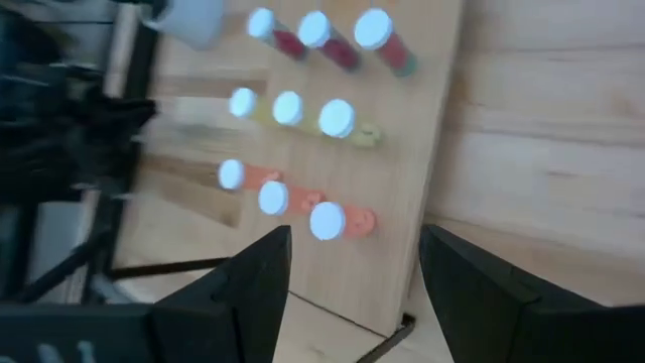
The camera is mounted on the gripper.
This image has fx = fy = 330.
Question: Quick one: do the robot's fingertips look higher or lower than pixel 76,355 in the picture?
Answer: higher

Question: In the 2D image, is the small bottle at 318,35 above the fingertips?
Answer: yes

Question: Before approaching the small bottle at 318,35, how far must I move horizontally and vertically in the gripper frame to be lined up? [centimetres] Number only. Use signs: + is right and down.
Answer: [-1.6, -7.4]

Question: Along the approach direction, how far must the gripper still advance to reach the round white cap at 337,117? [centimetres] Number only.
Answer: 13.6

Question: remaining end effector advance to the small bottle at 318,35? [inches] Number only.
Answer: 7.0

